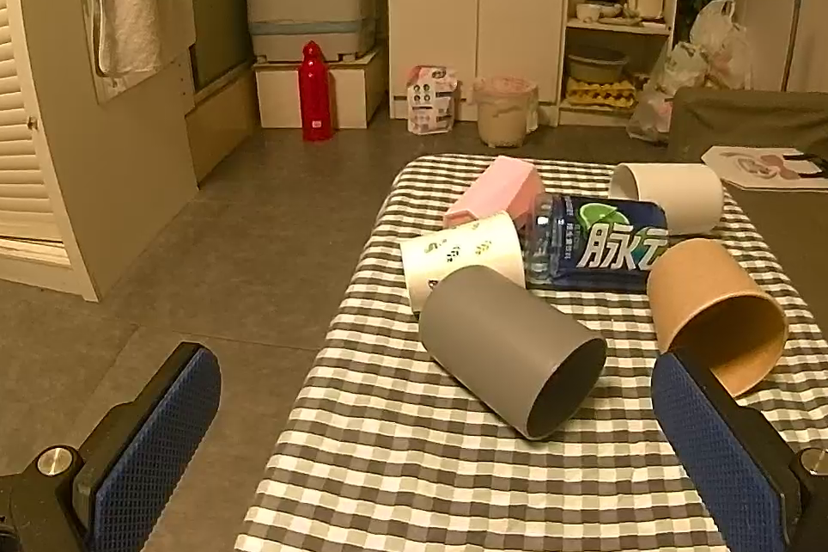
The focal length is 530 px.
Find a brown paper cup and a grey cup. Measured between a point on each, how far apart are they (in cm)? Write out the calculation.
Brown paper cup: pixel (737, 310), depth ~ 32.6 cm
Grey cup: pixel (503, 341), depth ~ 27.5 cm
Offset in the image plane ~ 17.9 cm
Depth offset = 32.6 - 27.5 = 5.1 cm
Total distance = sqrt(offset in the image plane**2 + depth offset**2) = sqrt(17.9**2 + 5.1**2) = 18.6 cm
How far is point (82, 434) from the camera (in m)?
0.770
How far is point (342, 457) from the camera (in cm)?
27.0
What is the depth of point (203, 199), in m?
1.600
